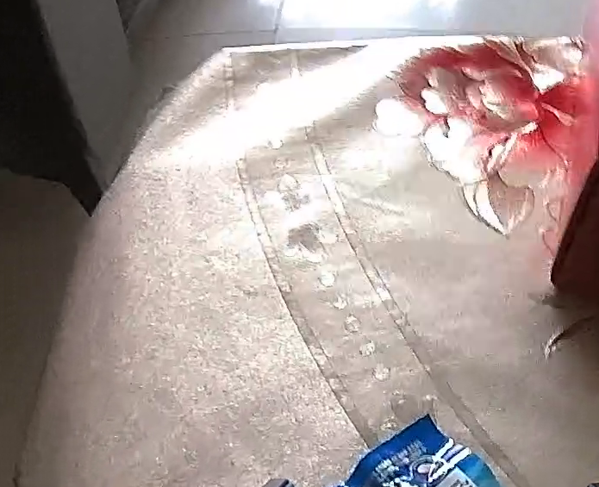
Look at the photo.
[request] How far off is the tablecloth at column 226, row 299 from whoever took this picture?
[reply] I'd say 8.7 in.
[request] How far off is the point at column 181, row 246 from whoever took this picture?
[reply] I'd say 9.3 in.
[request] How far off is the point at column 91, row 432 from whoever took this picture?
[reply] I'd say 7.8 in.
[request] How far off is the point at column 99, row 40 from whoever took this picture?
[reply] I'd say 18.1 in.
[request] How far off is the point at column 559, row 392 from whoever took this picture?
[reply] I'd say 7.5 in.
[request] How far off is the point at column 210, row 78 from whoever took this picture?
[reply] I'd say 11.3 in.
